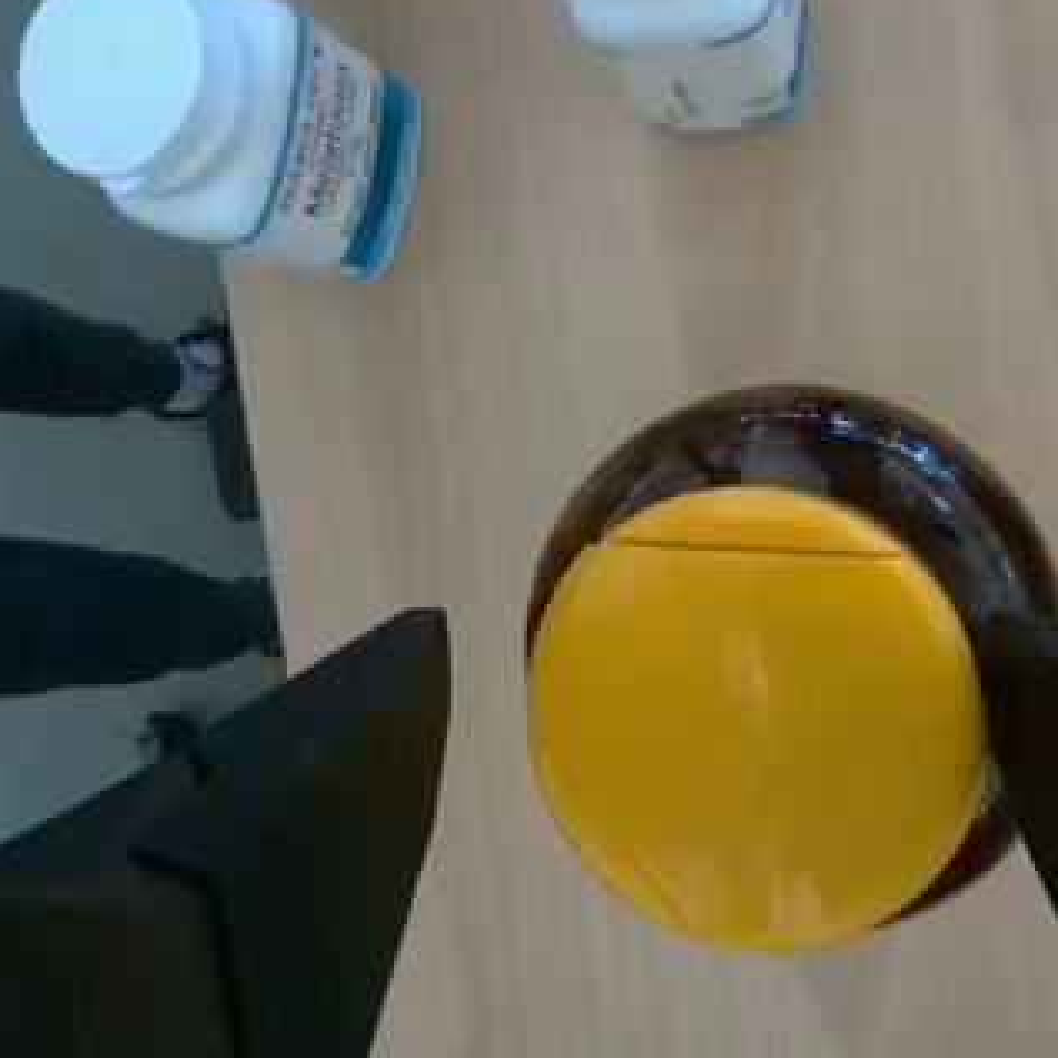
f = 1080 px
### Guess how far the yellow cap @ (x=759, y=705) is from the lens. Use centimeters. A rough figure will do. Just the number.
10

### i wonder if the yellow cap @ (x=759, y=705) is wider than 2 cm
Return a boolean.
True

